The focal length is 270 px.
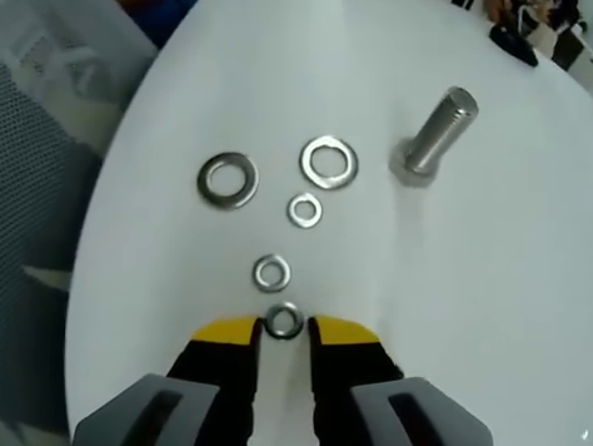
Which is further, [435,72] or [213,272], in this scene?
[435,72]

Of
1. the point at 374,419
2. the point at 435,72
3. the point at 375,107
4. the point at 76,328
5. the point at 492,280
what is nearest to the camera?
the point at 374,419

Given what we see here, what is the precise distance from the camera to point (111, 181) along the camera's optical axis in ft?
0.473

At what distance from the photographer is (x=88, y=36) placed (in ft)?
0.426

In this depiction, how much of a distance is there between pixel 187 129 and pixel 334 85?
112mm

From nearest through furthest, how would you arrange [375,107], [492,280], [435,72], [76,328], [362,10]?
1. [76,328]
2. [492,280]
3. [375,107]
4. [435,72]
5. [362,10]

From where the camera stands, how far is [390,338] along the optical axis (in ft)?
0.415

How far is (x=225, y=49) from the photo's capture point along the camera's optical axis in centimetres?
18.8

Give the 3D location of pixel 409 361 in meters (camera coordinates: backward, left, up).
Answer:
(-0.123, -0.063, -0.076)

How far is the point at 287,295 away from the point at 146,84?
0.195 m

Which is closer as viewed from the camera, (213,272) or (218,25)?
(213,272)

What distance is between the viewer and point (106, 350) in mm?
112

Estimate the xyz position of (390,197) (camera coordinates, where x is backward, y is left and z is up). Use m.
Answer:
(-0.151, -0.057, 0.015)

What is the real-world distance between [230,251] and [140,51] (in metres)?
0.205

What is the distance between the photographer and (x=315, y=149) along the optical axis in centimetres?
15.8

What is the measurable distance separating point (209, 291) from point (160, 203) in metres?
0.060

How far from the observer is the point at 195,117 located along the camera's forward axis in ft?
0.533

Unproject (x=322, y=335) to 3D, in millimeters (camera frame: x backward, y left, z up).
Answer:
(-95, -10, -43)

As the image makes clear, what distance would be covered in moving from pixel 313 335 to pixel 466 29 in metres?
0.421

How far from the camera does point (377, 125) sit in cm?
16.8

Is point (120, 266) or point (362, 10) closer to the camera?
point (120, 266)

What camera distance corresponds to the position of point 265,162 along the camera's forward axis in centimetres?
15.4

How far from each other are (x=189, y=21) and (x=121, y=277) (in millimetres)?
257
